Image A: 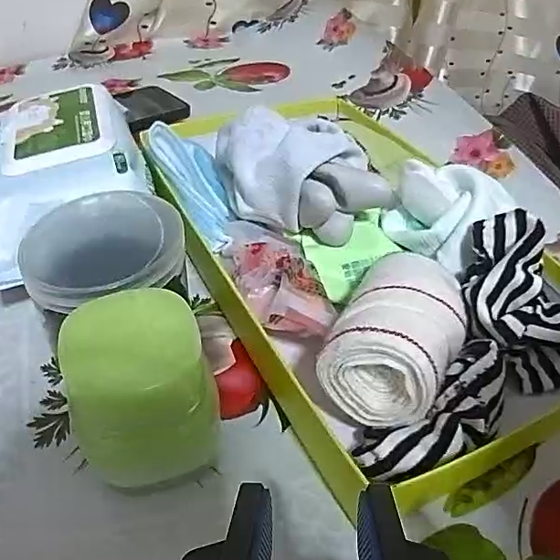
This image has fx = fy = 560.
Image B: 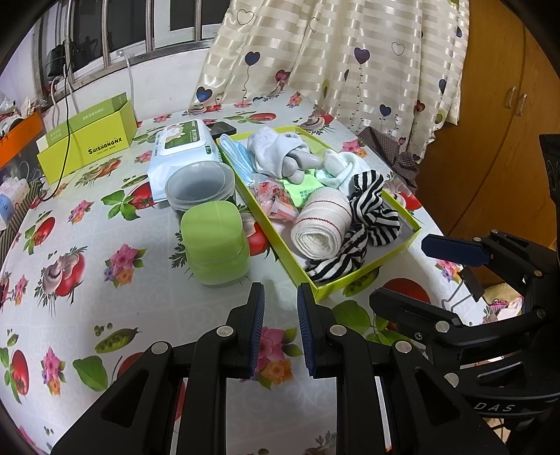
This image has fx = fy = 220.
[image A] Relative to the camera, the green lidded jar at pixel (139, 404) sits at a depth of 0.165 m.
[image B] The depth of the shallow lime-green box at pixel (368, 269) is 0.184 m.
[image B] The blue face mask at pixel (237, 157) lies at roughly 0.271 m from the camera.
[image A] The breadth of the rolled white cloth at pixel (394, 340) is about 0.044 m.
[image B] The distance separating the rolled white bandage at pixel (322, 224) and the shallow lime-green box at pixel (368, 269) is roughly 0.063 m.
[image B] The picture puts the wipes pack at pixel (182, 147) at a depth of 0.231 m.
